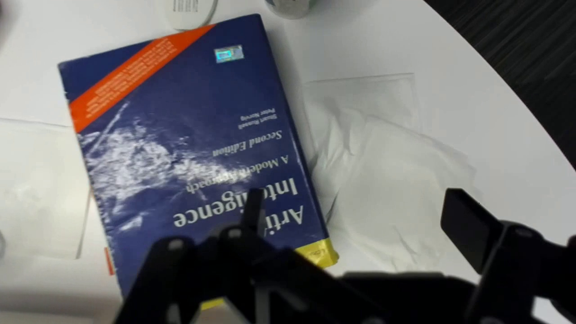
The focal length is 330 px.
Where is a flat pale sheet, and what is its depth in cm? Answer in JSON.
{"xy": [40, 189], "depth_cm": 31.7}
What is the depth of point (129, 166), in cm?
28.5
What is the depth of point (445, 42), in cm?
36.6
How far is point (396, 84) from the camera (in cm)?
35.8
